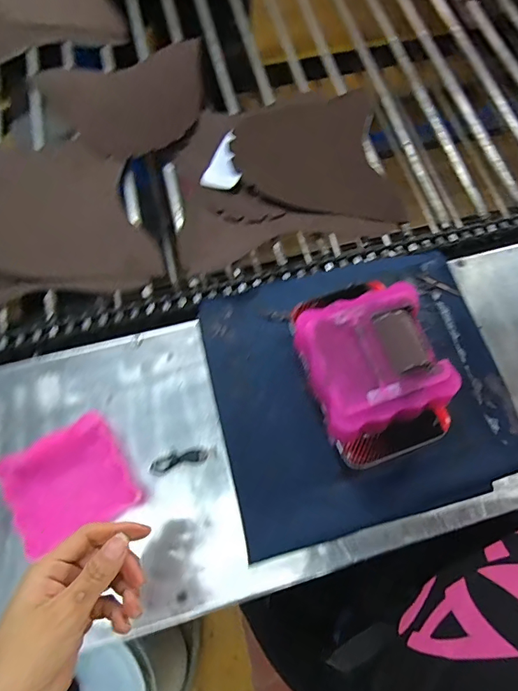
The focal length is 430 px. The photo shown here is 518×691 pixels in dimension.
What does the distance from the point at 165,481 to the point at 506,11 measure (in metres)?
0.926

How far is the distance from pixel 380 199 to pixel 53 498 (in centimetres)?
53.4

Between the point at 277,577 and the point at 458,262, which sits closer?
the point at 277,577

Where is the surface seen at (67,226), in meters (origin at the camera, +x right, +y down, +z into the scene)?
(-0.235, -0.146, 0.600)

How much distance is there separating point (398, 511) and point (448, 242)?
13.78 inches

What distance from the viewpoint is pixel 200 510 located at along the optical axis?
43.4 cm

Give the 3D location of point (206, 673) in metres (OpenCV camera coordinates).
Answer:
(-0.120, 0.792, 1.005)

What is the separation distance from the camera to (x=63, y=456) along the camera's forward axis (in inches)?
18.07

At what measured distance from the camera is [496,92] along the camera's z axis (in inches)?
25.79

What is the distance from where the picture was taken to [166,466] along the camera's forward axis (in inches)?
17.61

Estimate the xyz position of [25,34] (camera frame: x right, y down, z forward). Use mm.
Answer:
(-366, -496, 796)

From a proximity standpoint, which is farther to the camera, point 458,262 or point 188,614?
point 458,262

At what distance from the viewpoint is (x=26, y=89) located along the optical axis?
0.744 metres

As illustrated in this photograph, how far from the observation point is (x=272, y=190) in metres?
0.587

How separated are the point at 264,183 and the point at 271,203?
2.8 cm

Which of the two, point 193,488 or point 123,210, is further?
point 123,210

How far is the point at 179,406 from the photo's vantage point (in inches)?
18.78

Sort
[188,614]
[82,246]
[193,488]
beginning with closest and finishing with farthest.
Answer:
1. [188,614]
2. [193,488]
3. [82,246]

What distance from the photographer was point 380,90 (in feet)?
2.221

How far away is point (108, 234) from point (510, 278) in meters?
0.508

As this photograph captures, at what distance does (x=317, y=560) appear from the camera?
39.7cm

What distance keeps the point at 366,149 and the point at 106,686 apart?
2.914ft

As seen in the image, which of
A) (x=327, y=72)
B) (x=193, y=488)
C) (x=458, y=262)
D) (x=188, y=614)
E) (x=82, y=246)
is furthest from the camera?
(x=327, y=72)
